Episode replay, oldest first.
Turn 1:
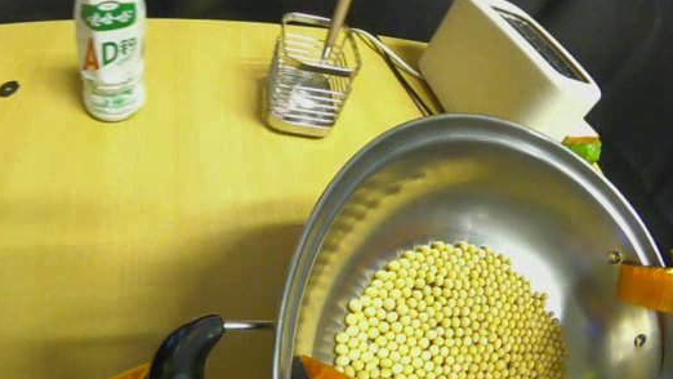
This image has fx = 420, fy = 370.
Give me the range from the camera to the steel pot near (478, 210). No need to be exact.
0.27 m
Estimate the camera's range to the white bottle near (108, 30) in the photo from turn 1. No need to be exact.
0.28 m
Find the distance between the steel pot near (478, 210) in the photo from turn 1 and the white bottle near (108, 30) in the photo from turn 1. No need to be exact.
0.32 m
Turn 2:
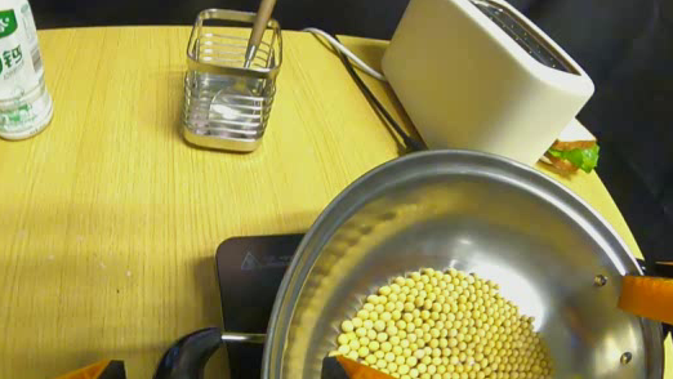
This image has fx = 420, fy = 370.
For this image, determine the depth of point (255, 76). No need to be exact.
0.30 m
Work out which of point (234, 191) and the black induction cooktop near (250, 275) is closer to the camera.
the black induction cooktop near (250, 275)
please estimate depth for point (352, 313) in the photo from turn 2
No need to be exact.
0.23 m
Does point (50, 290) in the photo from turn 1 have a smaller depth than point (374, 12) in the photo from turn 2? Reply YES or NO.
YES
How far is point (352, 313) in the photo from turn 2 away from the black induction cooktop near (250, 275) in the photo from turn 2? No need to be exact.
0.07 m
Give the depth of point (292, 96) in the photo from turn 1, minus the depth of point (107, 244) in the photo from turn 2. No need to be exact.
0.14 m
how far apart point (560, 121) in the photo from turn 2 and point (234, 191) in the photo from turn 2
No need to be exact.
0.31 m
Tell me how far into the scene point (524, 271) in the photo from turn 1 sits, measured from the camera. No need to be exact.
0.28 m
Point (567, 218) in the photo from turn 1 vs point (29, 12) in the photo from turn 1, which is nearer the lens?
point (567, 218) in the photo from turn 1
